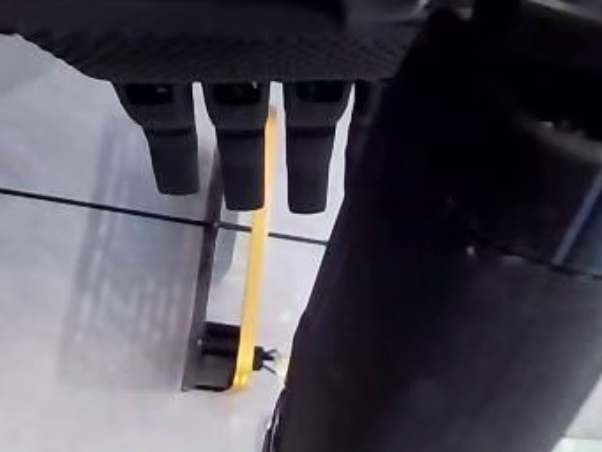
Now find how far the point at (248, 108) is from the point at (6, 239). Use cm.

49.2cm

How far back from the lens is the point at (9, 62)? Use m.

0.614m

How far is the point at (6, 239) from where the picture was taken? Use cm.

54.6cm

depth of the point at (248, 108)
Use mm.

141mm

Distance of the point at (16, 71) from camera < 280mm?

no

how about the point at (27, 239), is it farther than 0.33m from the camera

yes

